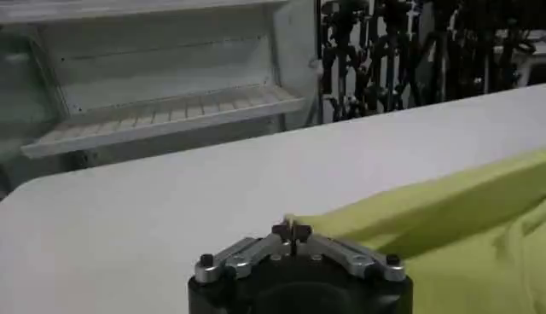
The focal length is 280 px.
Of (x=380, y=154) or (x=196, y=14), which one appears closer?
(x=380, y=154)

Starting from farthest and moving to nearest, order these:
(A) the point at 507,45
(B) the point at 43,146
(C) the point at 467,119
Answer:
(A) the point at 507,45, (B) the point at 43,146, (C) the point at 467,119

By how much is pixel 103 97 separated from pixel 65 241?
40.31 inches

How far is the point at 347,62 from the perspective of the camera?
111.7 cm

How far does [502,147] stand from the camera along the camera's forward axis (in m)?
0.421

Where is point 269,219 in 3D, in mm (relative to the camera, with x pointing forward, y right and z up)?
(316, -5, -66)

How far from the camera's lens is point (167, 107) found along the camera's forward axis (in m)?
1.095

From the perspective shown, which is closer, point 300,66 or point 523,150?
point 523,150

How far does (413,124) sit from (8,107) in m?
1.100

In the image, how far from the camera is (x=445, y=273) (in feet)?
0.743

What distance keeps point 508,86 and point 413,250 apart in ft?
5.024

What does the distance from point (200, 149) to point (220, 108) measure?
53.9 centimetres

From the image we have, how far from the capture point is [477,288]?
0.211 meters

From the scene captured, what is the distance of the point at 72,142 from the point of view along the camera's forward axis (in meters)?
0.856

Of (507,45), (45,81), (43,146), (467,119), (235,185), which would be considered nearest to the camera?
(235,185)

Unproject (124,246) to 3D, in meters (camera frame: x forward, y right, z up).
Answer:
(0.297, -0.159, -0.091)

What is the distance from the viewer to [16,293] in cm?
25.2

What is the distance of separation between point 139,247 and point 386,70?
1.295 meters

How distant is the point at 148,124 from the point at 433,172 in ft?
2.805

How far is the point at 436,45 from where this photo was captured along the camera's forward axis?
1316 mm

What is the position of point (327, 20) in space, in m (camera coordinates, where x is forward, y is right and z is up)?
(1.160, 0.221, 0.581)

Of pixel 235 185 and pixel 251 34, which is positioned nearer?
pixel 235 185

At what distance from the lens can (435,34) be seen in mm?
1303
